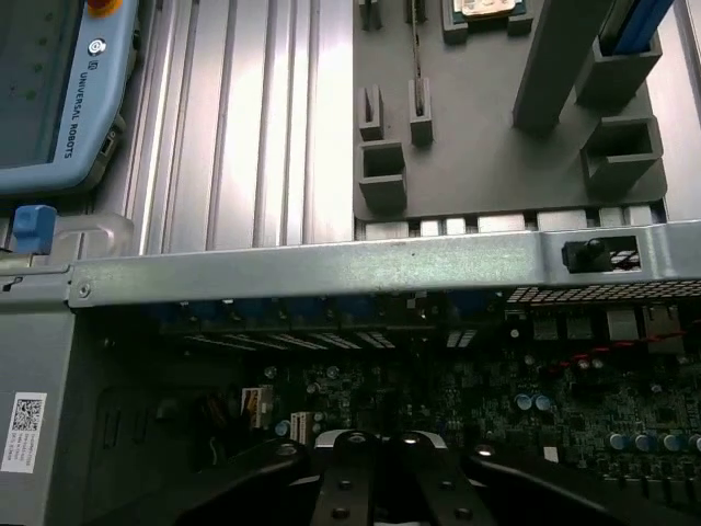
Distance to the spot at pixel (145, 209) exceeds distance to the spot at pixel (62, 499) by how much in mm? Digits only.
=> 215
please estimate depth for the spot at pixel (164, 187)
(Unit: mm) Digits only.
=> 367
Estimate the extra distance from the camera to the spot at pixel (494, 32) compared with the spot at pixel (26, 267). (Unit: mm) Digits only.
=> 176
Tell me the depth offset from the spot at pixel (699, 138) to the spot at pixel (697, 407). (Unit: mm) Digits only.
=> -58
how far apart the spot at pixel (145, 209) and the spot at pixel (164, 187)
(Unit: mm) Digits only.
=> 25
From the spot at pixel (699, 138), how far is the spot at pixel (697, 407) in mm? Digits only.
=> 181
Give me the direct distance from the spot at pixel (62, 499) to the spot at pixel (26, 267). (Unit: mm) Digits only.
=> 87
